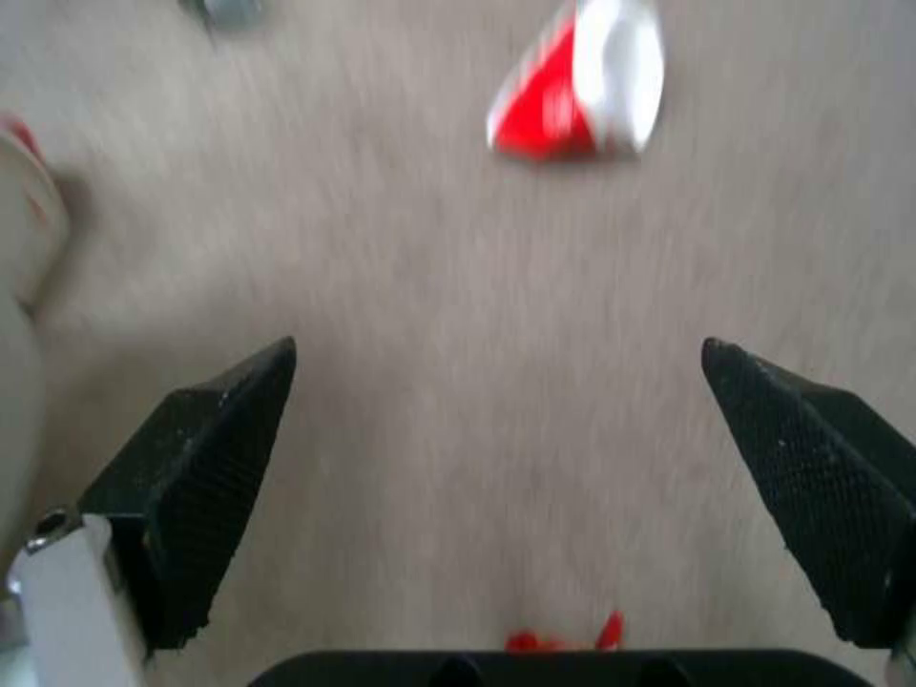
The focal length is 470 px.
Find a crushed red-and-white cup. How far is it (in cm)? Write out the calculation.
Location: (582, 87)
Edge pixels: (506, 80), (663, 80)
Span in the image = 663 - 506 = 157 px
Actual span ≈ 10.0 cm
Distance from the camera = focal length × actual span / span in the image = 470 × 10.0 / 157 = 29.9 cm
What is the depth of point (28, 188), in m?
0.296
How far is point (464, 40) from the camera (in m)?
0.326
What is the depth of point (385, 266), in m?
0.261
